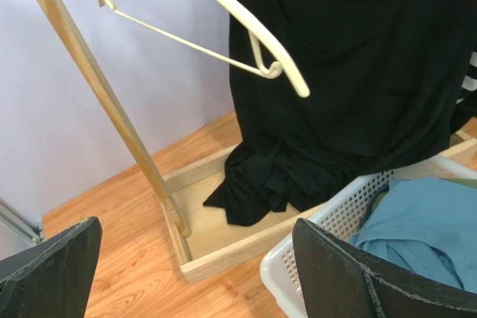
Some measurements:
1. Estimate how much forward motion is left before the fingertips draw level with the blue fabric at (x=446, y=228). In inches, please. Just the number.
6.1
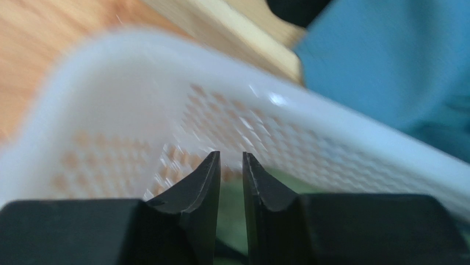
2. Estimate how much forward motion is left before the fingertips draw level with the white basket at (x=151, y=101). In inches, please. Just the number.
0.4
